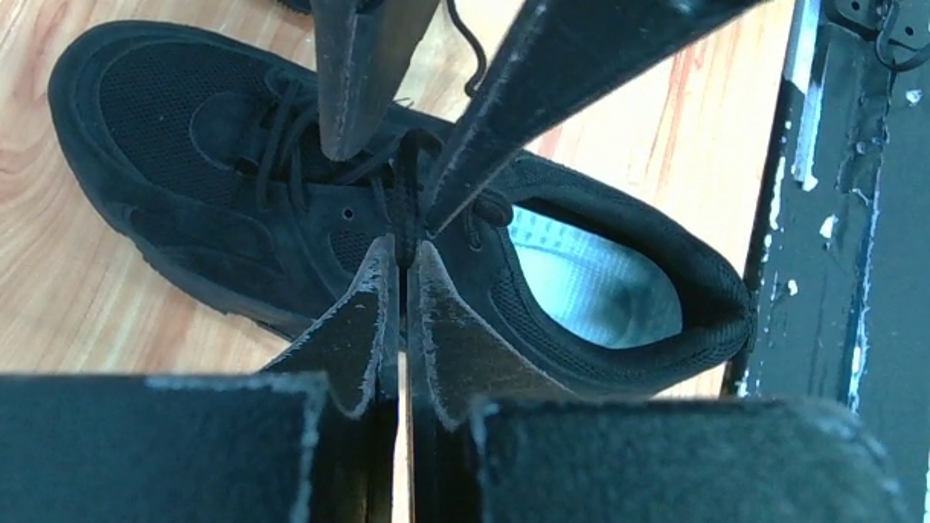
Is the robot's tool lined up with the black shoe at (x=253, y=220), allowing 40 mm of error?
no

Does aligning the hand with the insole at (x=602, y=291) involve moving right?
yes

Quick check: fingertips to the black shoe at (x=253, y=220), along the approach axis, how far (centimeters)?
Around 5.5 cm forward.

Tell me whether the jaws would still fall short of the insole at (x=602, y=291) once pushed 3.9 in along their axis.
no

